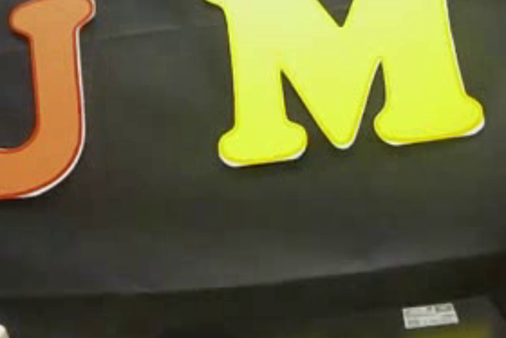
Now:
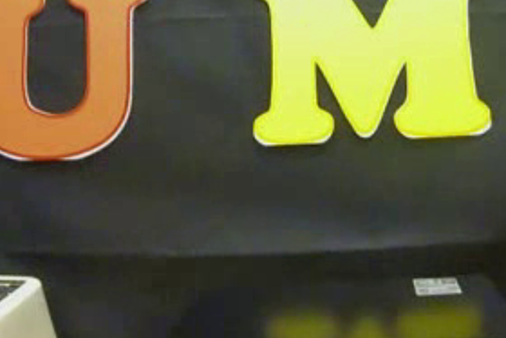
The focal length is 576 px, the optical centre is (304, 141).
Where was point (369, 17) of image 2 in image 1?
[336, 14]
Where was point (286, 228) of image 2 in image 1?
[265, 255]
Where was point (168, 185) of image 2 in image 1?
[133, 216]
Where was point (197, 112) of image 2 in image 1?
[158, 135]
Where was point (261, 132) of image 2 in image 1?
[227, 152]
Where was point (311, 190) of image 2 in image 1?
[289, 211]
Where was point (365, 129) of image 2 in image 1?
[343, 139]
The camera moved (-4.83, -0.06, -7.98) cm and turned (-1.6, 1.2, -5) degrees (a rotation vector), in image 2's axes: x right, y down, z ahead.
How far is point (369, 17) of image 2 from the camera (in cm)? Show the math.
In image 1: (336, 14)
Lens distortion: too large to triangulate
Depth ≈ 76.3 cm
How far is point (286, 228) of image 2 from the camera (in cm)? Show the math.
In image 1: (265, 255)
Lens distortion: too large to triangulate
Depth ≈ 74.9 cm
